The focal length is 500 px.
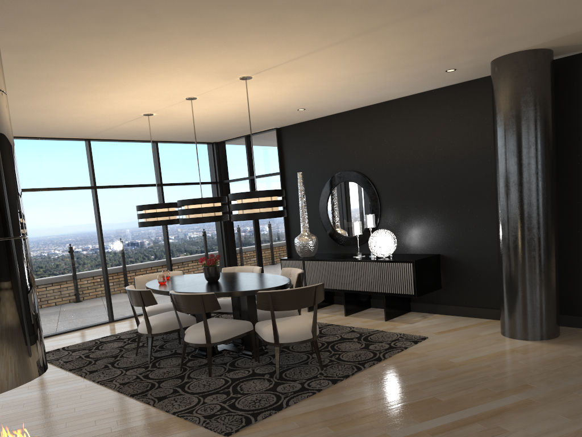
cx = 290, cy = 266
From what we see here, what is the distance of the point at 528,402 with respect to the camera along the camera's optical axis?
3.53 meters

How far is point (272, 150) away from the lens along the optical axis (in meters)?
7.98

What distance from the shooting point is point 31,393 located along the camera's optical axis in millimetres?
4673

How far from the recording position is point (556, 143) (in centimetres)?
512

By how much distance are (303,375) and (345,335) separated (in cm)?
131

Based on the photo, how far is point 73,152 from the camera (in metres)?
7.19

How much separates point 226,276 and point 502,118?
11.0 ft

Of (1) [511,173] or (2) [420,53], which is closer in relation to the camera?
(2) [420,53]

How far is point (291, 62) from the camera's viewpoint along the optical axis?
4320 mm

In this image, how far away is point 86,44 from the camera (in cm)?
346

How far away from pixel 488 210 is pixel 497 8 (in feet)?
8.69

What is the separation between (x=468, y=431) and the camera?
319 centimetres

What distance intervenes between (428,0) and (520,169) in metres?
2.16

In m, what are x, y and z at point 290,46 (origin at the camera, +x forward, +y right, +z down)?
(3.88, -0.01, -1.70)

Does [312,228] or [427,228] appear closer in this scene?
[427,228]

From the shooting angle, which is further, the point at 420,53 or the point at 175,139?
the point at 175,139

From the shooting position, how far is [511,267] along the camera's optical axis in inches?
195

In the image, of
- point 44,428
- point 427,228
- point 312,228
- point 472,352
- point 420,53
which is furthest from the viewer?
point 312,228

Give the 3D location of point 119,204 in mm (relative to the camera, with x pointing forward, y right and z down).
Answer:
(7693, -2636, -951)

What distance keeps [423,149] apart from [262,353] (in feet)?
10.4

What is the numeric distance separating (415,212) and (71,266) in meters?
4.85

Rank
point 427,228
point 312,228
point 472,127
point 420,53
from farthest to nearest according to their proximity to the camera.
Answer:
point 312,228 > point 427,228 > point 472,127 > point 420,53

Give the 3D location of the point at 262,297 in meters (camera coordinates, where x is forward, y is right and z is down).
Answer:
(4.37, -0.25, 0.27)
